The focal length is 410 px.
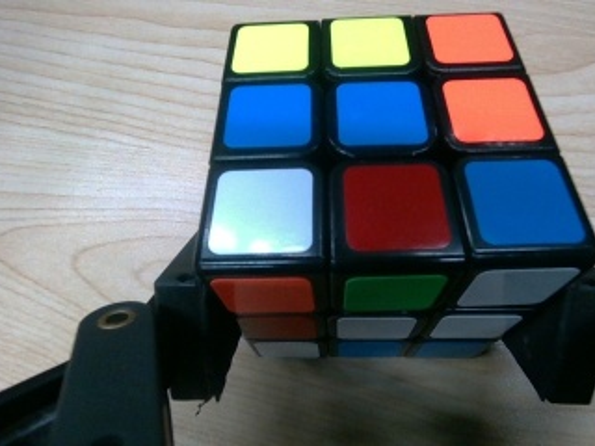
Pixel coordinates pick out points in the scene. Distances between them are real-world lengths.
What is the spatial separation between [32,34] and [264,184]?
0.616 feet

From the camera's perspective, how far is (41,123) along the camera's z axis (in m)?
0.158

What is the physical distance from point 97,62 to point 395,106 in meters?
0.154

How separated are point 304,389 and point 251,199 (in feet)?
0.203

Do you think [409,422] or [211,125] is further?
[211,125]

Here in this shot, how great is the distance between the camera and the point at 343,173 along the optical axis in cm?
6.0

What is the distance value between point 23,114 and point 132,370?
150 millimetres

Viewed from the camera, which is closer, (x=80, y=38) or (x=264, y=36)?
(x=264, y=36)

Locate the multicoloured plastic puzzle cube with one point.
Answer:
(391,177)

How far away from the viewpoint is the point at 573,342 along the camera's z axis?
2.41 inches

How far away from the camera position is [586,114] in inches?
5.25

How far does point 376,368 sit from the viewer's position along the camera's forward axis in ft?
0.334

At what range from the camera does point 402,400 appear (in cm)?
9.7

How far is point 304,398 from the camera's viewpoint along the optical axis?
0.330 ft

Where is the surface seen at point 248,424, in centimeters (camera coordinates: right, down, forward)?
(-1.2, 4.9, 9.9)

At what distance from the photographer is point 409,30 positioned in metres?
0.075

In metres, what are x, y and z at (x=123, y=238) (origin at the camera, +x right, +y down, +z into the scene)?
(-0.053, 0.005, 0.128)

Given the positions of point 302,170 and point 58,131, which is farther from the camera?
point 58,131
